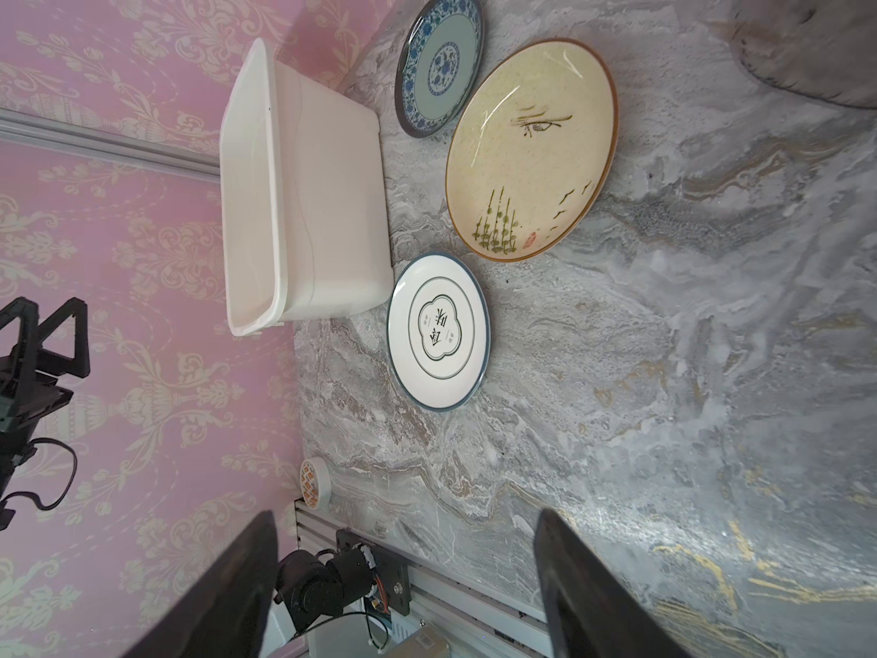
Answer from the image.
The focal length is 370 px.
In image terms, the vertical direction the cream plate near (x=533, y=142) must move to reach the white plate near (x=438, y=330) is down.
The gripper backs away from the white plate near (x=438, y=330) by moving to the left.
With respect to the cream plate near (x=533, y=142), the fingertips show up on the left side of the frame.
